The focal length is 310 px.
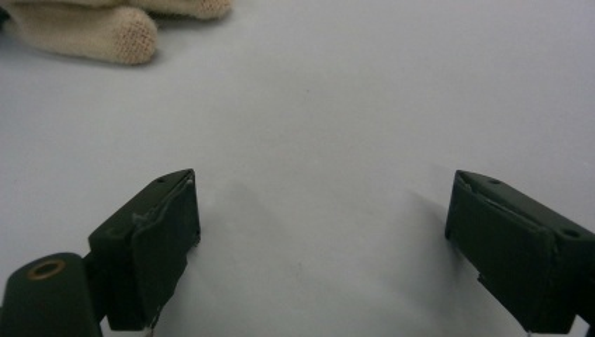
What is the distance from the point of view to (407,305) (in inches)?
3.68

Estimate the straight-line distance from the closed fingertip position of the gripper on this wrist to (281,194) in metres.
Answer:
0.01

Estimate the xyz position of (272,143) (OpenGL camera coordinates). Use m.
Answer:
(-0.009, 0.010, -0.120)

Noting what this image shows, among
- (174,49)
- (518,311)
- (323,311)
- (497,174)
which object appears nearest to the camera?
(518,311)

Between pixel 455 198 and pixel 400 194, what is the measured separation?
0.03 meters

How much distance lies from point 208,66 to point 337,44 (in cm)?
6.2

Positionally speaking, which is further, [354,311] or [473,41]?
[473,41]

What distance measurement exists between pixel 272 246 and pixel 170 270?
37mm

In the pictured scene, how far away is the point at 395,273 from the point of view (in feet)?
0.32

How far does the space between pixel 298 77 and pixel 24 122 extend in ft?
0.38

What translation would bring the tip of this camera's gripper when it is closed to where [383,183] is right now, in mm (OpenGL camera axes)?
(23, 1, 0)

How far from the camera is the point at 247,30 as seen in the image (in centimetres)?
15.2

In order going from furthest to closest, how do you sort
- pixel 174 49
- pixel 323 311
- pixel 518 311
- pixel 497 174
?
1. pixel 174 49
2. pixel 497 174
3. pixel 323 311
4. pixel 518 311

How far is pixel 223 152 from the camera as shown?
11.9 cm

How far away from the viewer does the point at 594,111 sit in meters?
0.13

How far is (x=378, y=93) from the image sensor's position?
133 mm

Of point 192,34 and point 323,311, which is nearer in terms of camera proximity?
point 323,311

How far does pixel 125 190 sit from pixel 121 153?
0.02 meters

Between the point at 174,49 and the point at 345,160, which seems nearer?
the point at 345,160

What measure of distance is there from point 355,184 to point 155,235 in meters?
0.07

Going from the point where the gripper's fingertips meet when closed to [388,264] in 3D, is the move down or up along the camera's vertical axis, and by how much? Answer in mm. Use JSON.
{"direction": "down", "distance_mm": 25}

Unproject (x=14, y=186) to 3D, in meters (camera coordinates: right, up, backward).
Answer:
(-0.105, -0.007, -0.112)

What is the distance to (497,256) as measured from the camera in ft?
0.23

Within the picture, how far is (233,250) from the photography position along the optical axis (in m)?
0.10

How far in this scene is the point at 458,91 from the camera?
0.13 m

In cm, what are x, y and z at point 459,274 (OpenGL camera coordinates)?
(5.2, -3.4, -9.8)

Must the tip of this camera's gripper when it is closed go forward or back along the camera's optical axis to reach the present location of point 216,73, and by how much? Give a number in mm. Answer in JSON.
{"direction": "forward", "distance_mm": 26}
